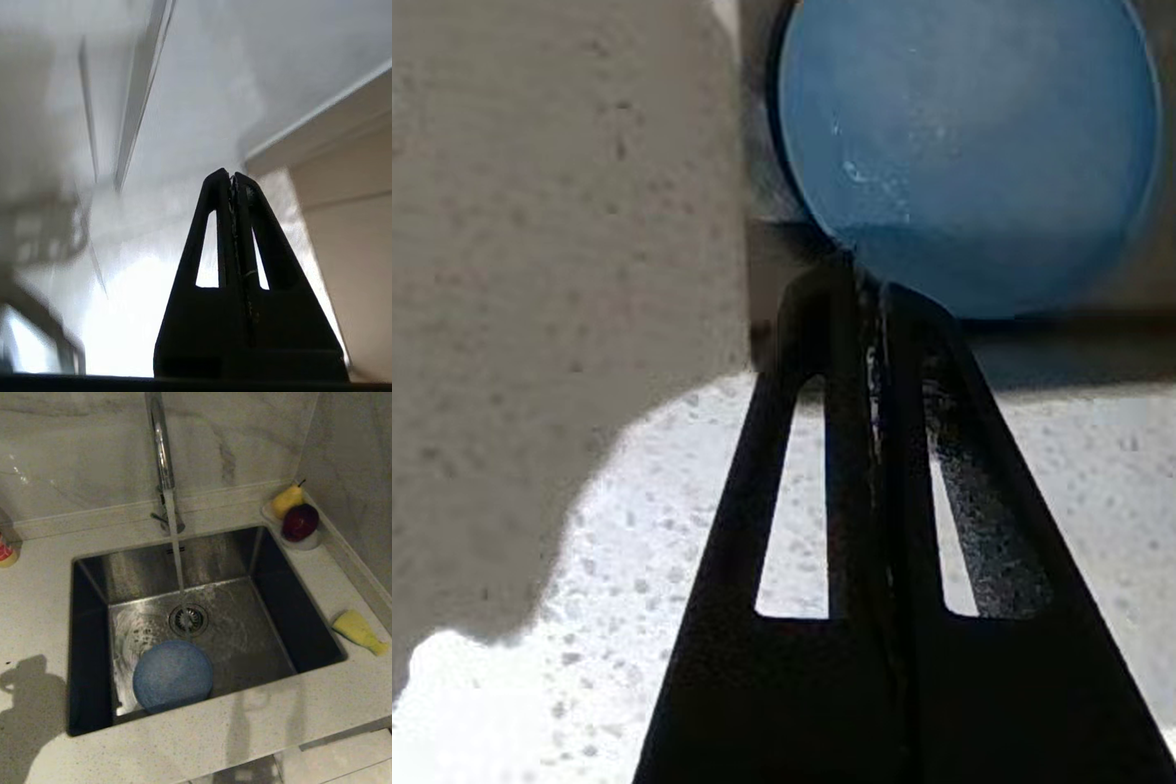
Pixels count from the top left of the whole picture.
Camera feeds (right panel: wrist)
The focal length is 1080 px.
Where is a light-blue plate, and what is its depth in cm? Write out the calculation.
Location: (971, 102)
Endpoints: (788, 10), (1154, 193)
Apparent size = sqrt((1154 - 788)^2 + (193 - 10)^2) = 409 px
Real size ≈ 20.2 cm
Distance = focal length * real size / apparent size = 1080 * 20.2 / 409 = 53.3 cm
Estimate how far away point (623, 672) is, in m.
0.259
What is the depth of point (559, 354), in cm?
25.4
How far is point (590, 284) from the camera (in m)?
0.256
